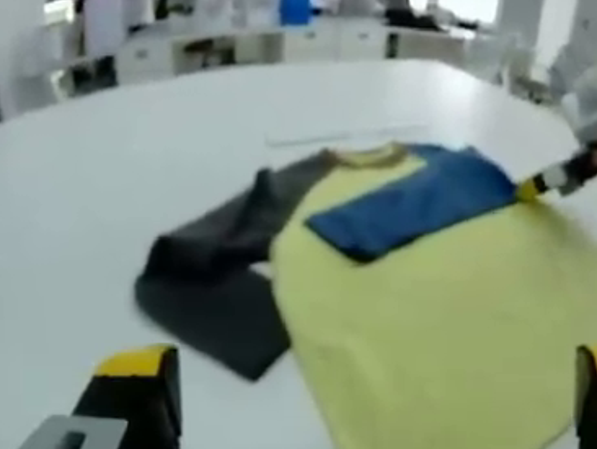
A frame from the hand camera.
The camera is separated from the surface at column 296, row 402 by 216 mm.
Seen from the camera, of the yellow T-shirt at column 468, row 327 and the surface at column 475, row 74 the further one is the surface at column 475, row 74.
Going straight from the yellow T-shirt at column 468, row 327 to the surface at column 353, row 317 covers 96 mm.
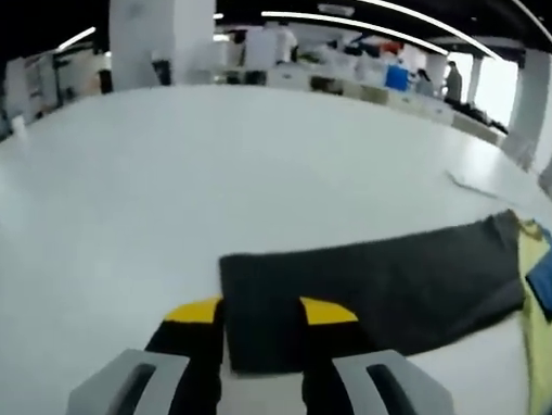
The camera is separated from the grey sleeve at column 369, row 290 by 149 mm.
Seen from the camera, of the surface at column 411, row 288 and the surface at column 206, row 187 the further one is the surface at column 206, row 187.
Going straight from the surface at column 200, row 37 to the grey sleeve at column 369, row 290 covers 2966 mm.
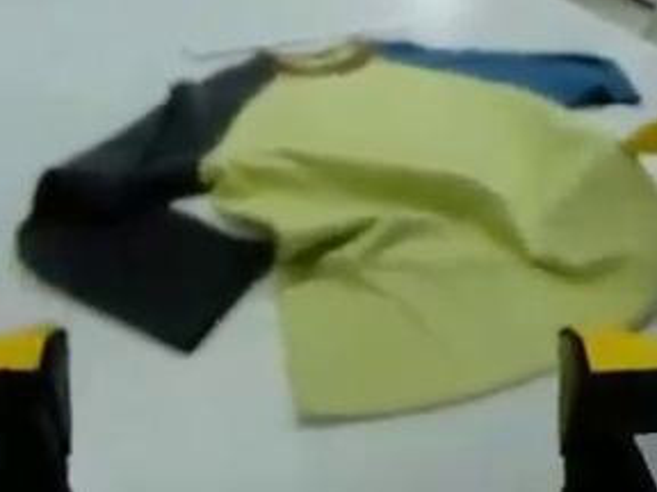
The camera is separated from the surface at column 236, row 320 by 262 mm.
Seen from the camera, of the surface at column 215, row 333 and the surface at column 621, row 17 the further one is the surface at column 621, row 17.
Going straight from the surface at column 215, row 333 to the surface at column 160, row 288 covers 43 mm.
